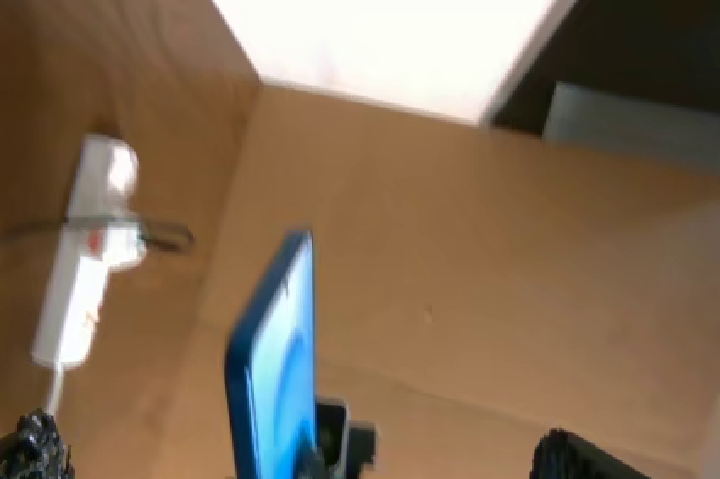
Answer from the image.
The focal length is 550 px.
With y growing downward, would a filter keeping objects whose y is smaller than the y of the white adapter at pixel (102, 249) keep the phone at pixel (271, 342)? no
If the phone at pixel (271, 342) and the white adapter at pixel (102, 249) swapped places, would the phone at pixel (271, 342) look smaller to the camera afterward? yes
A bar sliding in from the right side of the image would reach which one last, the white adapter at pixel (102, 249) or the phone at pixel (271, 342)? the white adapter
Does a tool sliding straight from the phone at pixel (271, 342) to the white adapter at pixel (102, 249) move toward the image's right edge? no
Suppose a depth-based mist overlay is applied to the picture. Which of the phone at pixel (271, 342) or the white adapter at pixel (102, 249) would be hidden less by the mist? the phone
